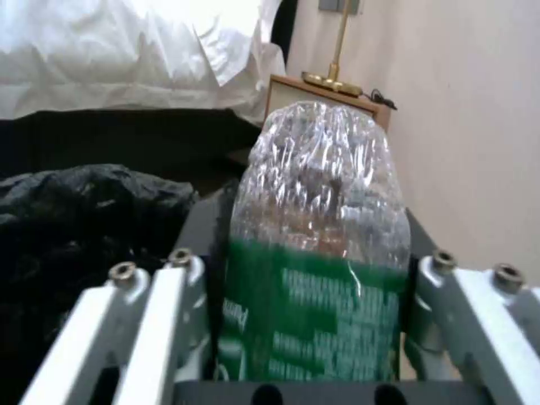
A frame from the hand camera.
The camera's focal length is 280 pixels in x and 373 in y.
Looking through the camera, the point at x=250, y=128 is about 44.6 inches away.
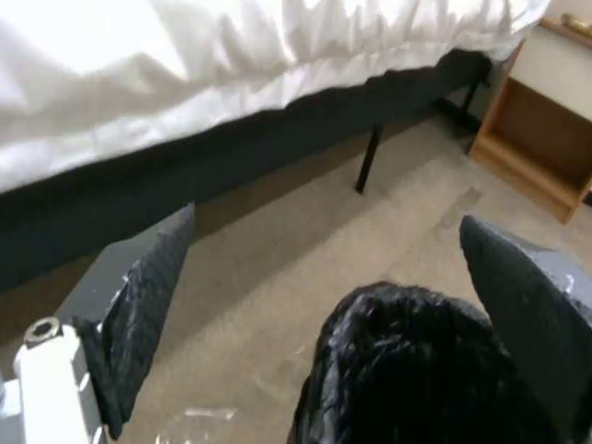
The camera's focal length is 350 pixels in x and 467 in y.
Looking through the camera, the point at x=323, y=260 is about 30.9 inches away.
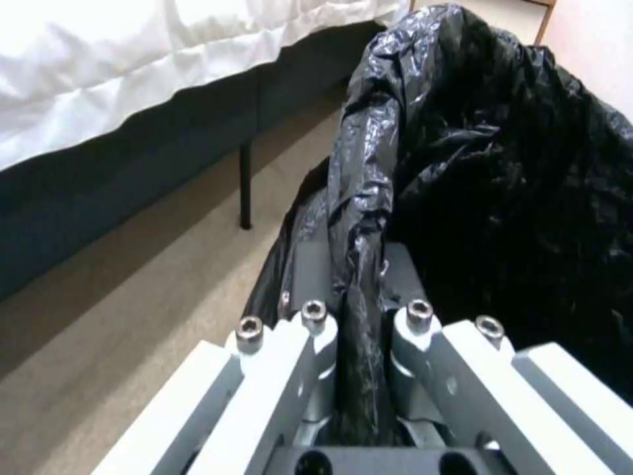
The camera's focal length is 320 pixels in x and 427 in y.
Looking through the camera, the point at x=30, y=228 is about 13.3 inches away.
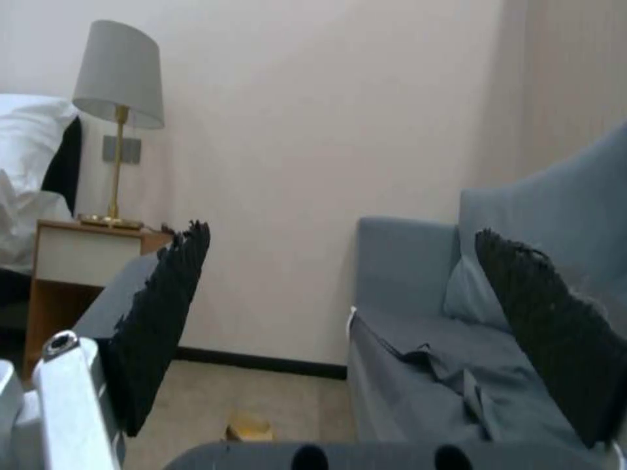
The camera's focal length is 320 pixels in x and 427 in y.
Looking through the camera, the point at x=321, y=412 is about 46.8 inches away.
